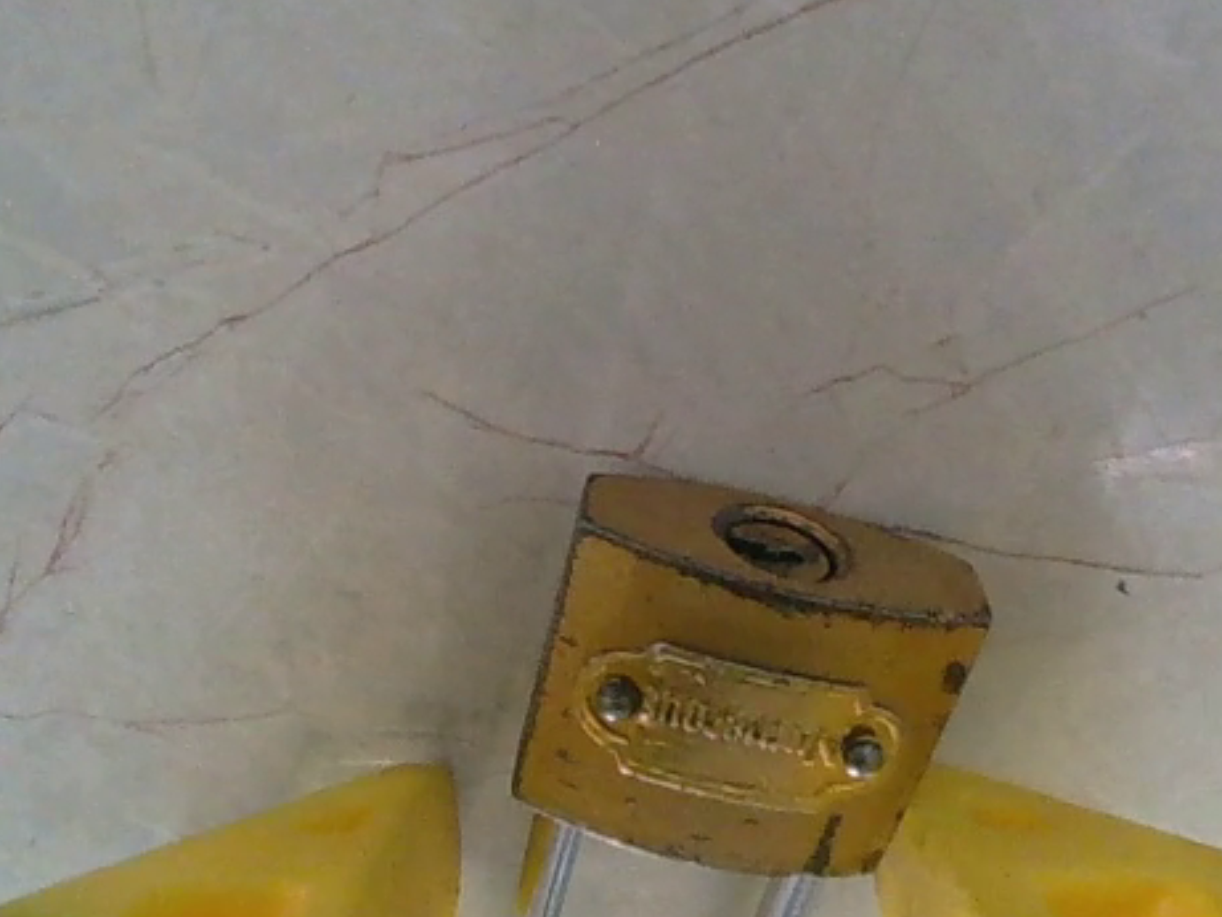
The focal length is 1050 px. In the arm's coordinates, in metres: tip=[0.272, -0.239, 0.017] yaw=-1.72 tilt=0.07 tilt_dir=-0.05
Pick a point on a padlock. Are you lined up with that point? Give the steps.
Padlock: pixel (756, 661)
Going straight down, the gripper lands at: (664, 813)
Offset right in the picture ~ 0.006 m
Offset up in the picture ~ 0.028 m
Picture right, in the arm's axes = (cos(yaw), sin(yaw)) = (cos(-1.72), sin(-1.72)) = (-0.149, -0.989)
Picture up, in the arm's axes = (-sin(yaw), cos(yaw)) = (0.989, -0.149)
Move = offset right * picture right + offset up * picture up = 0.006 * (-0.149, -0.989) + 0.028 * (0.989, -0.149) = (0.027, -0.010) m
Goal = tip + move = (0.272, -0.239) + (0.027, -0.010) = (0.299, -0.249) m
Length of the move = sqrt(0.027**2 + (-0.010)**2) = 0.029 m
Lined up (within 0.02 m)? 0.029 >= 0.02, so no
